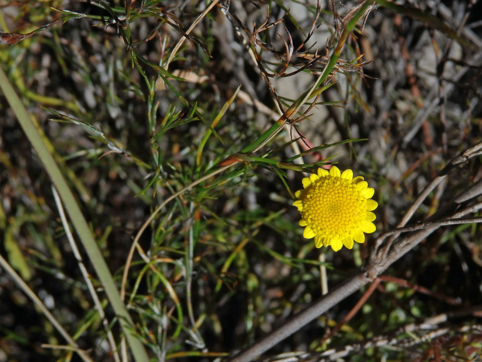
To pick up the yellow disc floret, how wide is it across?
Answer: 14 millimeters
